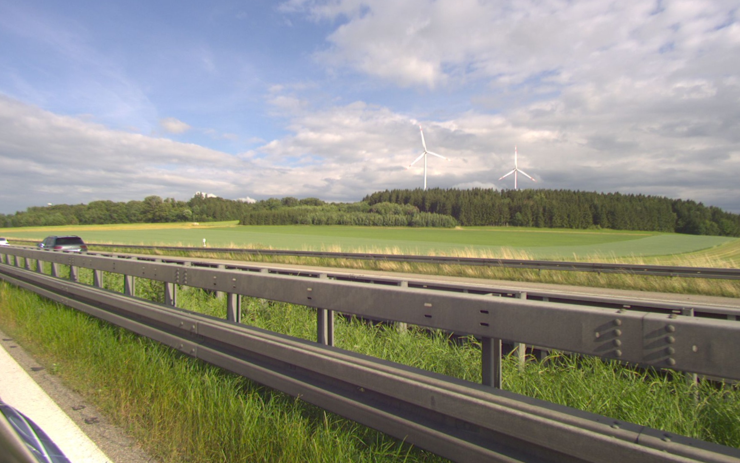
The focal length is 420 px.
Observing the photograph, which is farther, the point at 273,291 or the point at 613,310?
the point at 273,291

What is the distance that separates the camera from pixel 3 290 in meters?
8.65

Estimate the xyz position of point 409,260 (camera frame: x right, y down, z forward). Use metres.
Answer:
(1.80, 1.29, 19.38)

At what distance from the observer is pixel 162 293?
293 inches

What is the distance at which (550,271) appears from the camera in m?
16.3

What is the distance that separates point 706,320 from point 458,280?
27.0ft

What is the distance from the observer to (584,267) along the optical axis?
14.4 meters

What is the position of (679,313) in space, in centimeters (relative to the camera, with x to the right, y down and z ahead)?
(641, 165, 876)

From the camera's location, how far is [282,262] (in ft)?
82.3

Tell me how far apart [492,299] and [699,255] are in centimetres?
738

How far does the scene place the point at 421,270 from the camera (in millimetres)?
18534

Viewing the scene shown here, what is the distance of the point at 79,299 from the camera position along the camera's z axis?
5803mm

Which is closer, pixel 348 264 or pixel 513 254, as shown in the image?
pixel 513 254

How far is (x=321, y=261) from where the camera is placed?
75.4 ft

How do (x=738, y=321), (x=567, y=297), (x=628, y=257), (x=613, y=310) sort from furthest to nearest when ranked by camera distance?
(x=628, y=257), (x=567, y=297), (x=613, y=310), (x=738, y=321)

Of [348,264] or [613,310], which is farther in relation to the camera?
[348,264]

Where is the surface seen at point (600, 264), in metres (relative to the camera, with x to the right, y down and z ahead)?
(7.64, 1.05, 14.03)

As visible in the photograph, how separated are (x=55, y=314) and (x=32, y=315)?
20.4 inches

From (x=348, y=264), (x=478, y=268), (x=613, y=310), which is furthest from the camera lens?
(x=348, y=264)

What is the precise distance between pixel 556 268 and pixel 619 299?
425 cm

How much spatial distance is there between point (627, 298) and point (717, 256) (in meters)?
4.56

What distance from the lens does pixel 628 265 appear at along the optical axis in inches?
532

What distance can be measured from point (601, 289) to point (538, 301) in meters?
4.10
